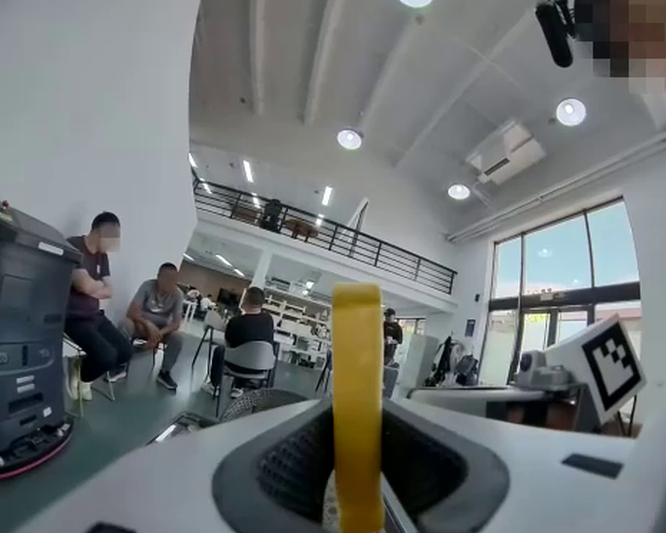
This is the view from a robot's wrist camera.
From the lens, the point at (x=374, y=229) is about 242.2 inches away.
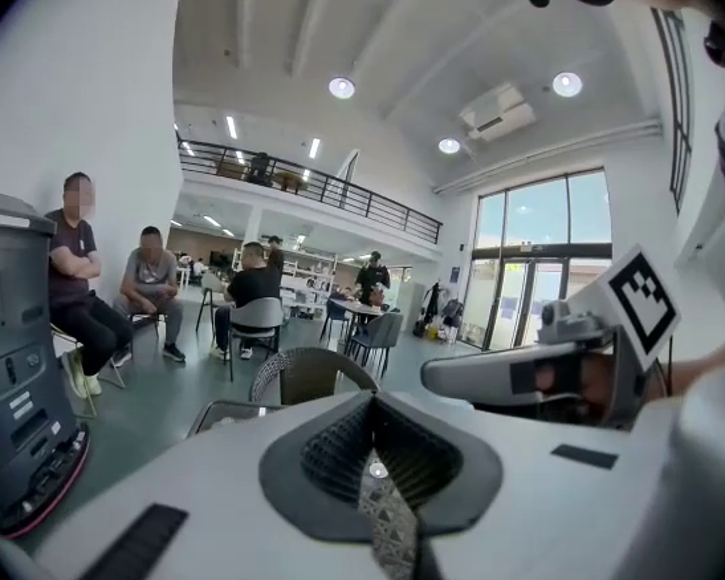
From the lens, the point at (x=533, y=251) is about 144.5 inches away.
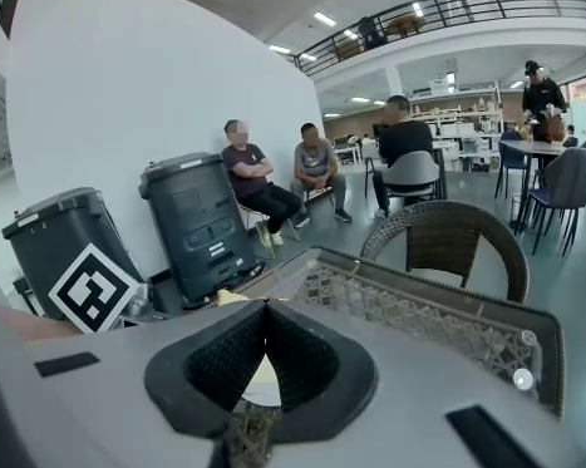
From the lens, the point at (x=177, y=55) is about 46.1 inches away.
